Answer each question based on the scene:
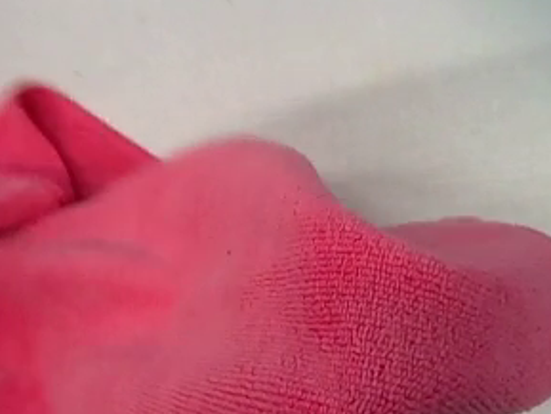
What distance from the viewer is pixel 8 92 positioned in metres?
0.396

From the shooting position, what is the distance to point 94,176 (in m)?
0.380

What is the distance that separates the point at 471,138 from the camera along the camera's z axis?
334 millimetres

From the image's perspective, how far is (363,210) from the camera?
347 millimetres

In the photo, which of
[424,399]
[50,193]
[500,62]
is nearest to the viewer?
[424,399]

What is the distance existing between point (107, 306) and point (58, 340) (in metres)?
0.036

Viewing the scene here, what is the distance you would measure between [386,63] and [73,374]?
0.625 ft

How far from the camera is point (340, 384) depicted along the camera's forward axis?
0.403ft

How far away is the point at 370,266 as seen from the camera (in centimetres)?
13.6

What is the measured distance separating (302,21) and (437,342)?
26.4 centimetres

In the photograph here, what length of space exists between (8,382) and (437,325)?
257mm

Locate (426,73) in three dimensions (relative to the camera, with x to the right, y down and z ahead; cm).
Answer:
(6.9, -6.0, 34.4)

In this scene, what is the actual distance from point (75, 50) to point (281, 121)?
0.372 feet

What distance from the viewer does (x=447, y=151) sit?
1.107 ft

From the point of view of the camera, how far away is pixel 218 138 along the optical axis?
14.69 inches

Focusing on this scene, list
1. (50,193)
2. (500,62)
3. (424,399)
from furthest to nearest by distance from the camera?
(50,193), (500,62), (424,399)

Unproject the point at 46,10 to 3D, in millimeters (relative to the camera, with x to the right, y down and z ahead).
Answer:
(-111, -96, 409)

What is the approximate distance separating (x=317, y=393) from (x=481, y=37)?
253 millimetres

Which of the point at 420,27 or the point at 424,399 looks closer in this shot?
the point at 424,399

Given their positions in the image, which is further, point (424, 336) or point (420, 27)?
point (420, 27)

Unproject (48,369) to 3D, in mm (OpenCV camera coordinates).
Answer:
(-94, 68, 323)

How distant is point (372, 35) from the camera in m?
0.354
